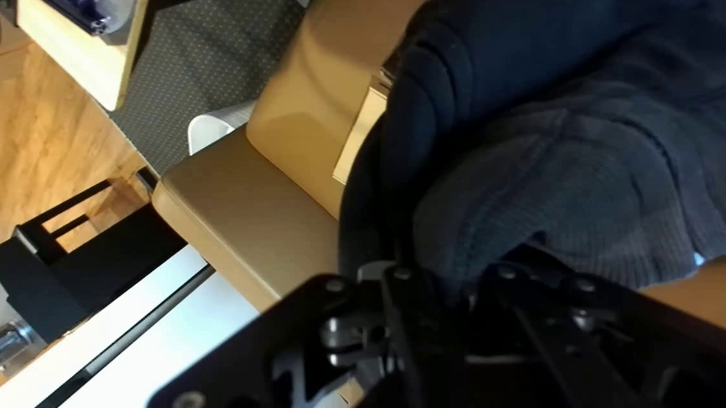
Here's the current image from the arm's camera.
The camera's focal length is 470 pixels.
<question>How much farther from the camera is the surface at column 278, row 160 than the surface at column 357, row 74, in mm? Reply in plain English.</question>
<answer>It's 248mm deeper.</answer>
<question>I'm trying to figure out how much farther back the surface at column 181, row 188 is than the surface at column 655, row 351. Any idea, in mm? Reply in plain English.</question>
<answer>Depth difference is 867mm.</answer>
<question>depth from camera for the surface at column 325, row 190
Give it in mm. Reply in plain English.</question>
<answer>It's roughly 1105mm from the lens.</answer>
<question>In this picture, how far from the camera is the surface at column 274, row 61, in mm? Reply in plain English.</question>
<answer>Around 1529mm.</answer>
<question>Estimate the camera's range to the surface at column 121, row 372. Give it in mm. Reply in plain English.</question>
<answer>The surface at column 121, row 372 sits about 1753mm away.</answer>
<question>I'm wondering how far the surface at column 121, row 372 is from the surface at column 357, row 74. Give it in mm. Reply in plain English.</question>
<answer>Straight line: 1540mm.</answer>
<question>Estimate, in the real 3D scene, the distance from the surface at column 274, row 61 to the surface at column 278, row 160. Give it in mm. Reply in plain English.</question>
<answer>547mm</answer>
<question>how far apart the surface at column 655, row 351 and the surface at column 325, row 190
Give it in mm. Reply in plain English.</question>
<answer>Close to 1011mm.</answer>
